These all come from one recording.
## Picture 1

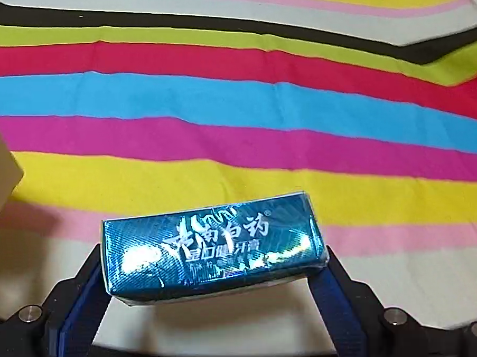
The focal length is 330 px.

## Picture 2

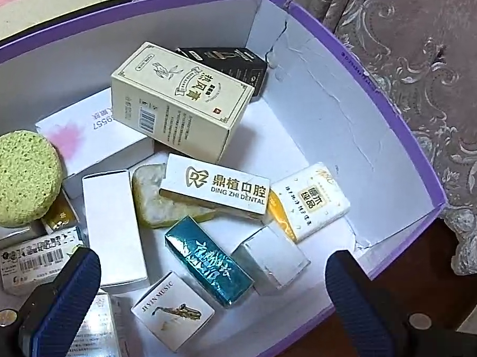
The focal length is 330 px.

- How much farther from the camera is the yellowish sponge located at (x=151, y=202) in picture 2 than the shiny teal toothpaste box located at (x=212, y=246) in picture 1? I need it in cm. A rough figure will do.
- 15 centimetres
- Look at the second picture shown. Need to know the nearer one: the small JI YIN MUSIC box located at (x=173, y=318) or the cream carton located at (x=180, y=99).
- The small JI YIN MUSIC box
